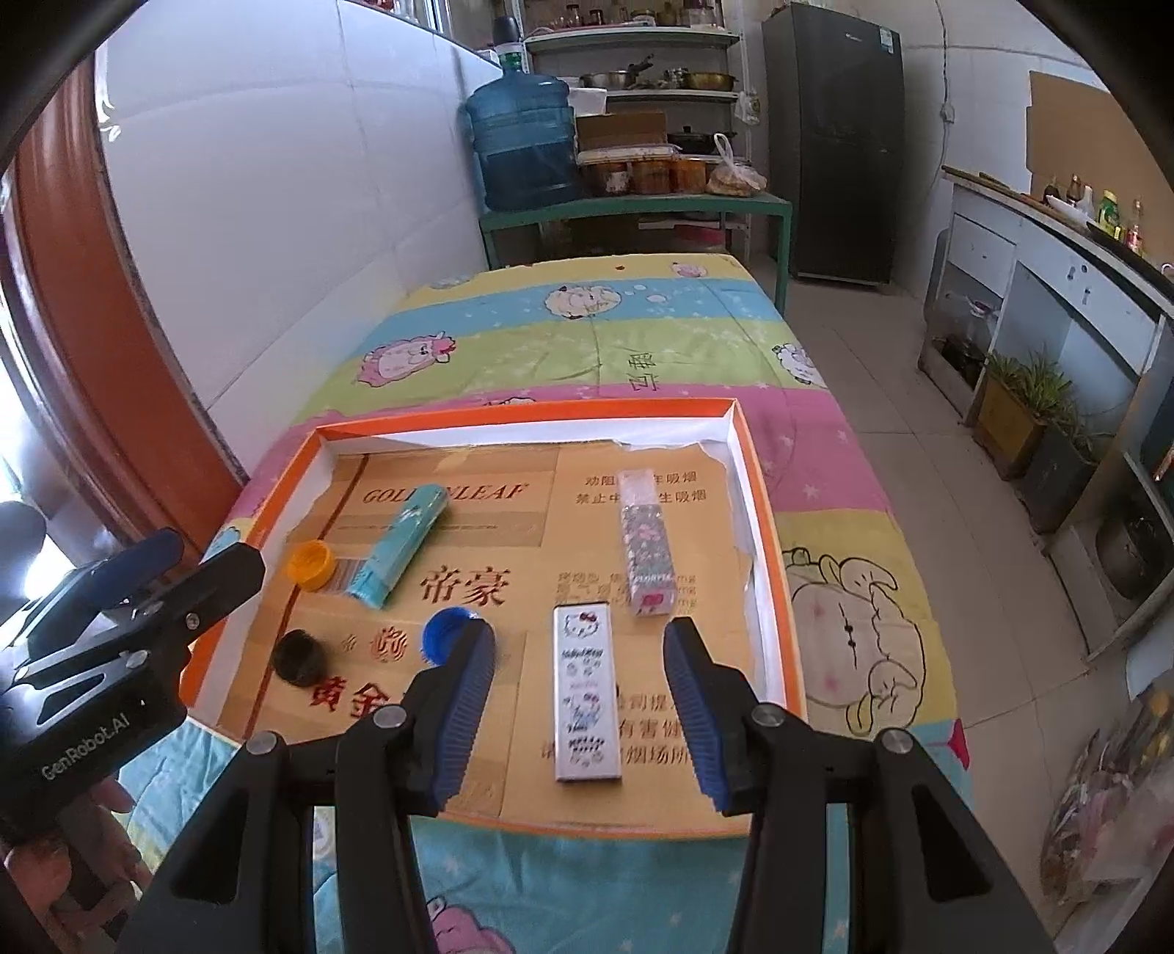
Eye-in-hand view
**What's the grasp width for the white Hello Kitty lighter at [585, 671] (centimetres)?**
2.5 cm.

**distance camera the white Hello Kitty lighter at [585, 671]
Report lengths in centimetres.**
17.6 cm.

